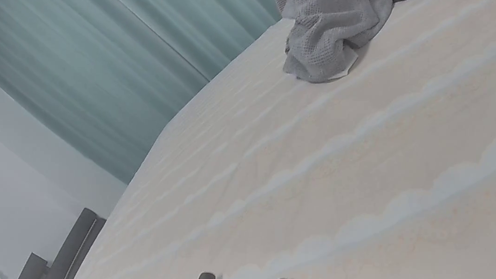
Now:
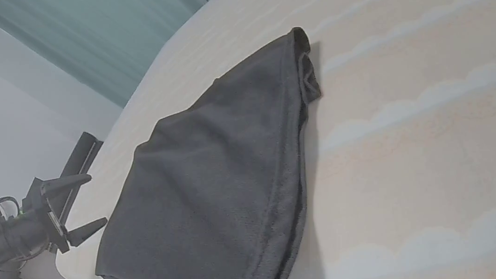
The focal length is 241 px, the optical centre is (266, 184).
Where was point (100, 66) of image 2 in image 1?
[103, 142]
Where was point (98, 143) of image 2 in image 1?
[100, 220]
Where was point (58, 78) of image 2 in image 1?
[62, 150]
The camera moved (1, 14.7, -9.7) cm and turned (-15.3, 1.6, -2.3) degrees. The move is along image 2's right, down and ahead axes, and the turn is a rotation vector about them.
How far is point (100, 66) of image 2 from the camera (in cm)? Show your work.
Match in image 1: (103, 142)
Lens distortion: too large to triangulate
Depth by eye: about 189.0 cm
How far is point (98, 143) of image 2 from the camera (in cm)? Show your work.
Match in image 1: (100, 220)
Lens distortion: too large to triangulate
Depth by eye: about 216.5 cm
